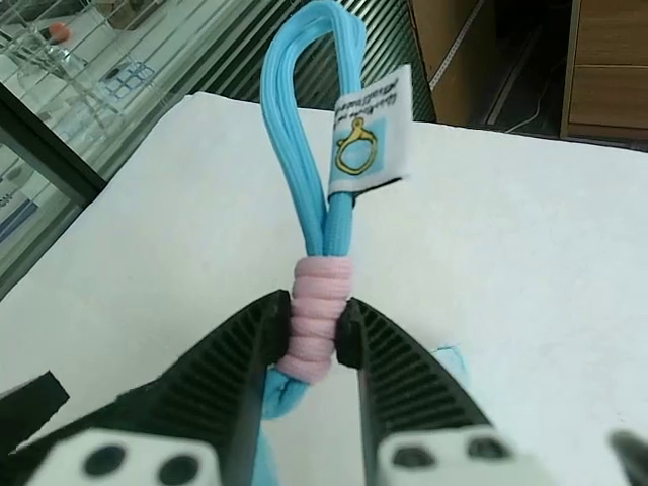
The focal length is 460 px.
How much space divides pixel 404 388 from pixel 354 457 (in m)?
0.238

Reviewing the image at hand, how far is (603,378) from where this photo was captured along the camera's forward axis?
0.285 metres

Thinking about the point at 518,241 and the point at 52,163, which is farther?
the point at 52,163

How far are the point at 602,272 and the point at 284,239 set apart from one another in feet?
0.844

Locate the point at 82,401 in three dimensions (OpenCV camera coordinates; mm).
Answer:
(-217, 137, 396)

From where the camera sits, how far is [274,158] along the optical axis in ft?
1.598

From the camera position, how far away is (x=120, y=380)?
395mm

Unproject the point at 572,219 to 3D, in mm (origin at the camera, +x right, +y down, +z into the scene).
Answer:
(181, -18, 347)

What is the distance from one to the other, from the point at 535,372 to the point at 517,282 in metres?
0.065

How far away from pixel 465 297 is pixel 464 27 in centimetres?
104.6

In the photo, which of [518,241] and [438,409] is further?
[518,241]

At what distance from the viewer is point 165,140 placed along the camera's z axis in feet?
1.854

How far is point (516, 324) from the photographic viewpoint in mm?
319

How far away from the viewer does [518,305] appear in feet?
1.067

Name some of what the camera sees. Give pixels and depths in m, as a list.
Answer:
- pink knot (321,278): 0.130 m

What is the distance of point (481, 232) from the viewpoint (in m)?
0.366

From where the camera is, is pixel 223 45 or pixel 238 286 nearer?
pixel 238 286

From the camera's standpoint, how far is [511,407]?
0.957 ft
